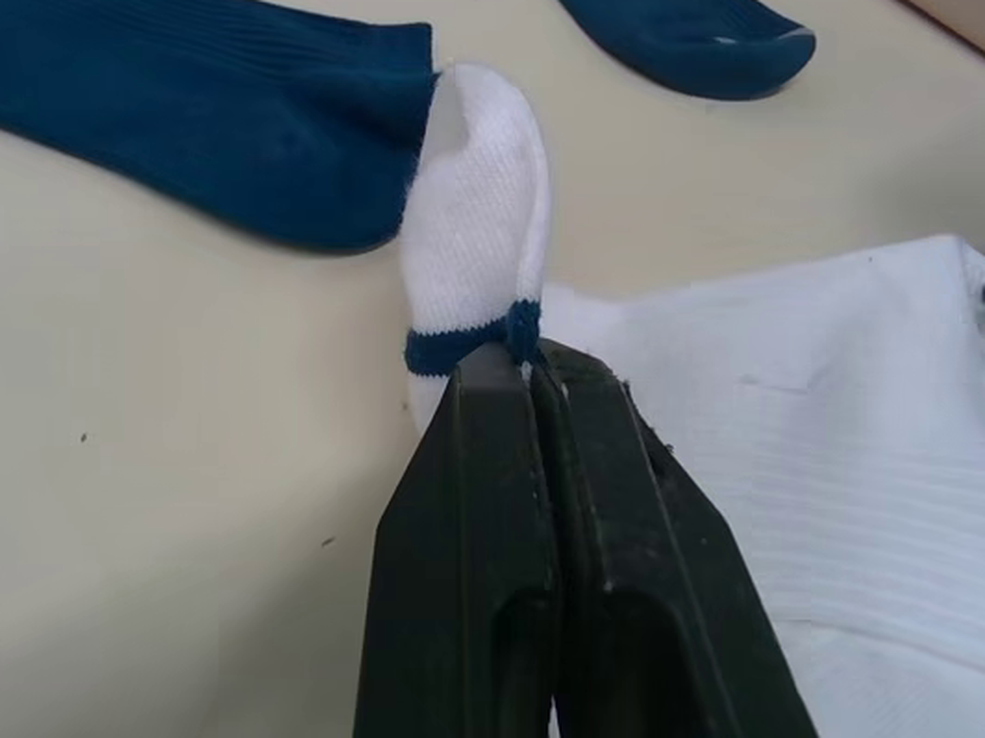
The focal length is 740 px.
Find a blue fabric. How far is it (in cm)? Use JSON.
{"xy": [437, 350], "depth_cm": 10.1}
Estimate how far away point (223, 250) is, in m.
0.155
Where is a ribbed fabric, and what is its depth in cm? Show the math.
Location: (478, 206)
Edge pixels: (402, 248), (545, 248)
Size in the image = 545 − 402 = 143 px
Actual size ≈ 2.1 cm
Distance from the camera = focal length × actual size ÷ size in the image = 740 × 2.1 ÷ 143 = 10.9 cm
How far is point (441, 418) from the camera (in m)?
0.073
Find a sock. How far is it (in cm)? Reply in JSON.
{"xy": [654, 6], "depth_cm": 26.3}
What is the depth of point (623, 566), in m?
0.057
